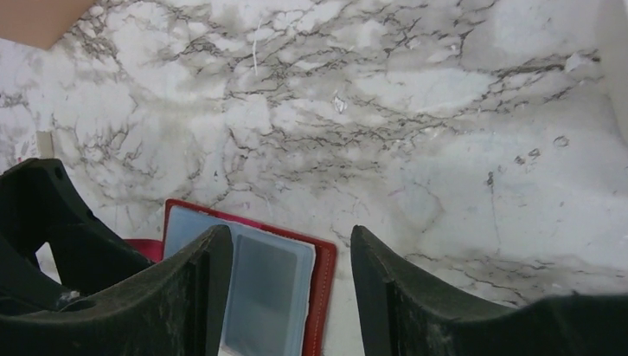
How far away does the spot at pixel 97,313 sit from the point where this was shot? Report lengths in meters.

About 0.063 meters from the camera.

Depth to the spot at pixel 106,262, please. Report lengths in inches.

That's 9.0 inches.

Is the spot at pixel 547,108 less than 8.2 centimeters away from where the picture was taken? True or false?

False

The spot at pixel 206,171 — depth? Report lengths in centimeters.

29.7 centimeters or so.

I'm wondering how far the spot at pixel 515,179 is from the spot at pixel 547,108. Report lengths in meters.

Best guess: 0.037 meters.

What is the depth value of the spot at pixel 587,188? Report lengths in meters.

It's roughly 0.175 meters from the lens.

